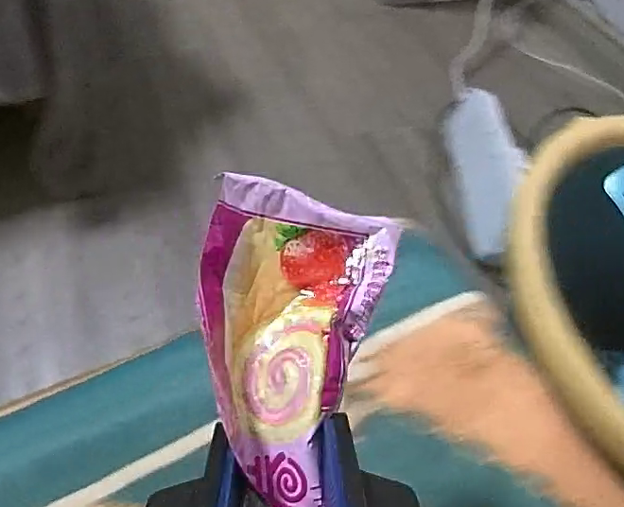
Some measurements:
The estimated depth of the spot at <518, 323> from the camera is 273 mm.
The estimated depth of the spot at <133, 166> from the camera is 677 mm.
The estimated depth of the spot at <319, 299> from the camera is 129 mm.
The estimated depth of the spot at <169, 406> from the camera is 234 mm.
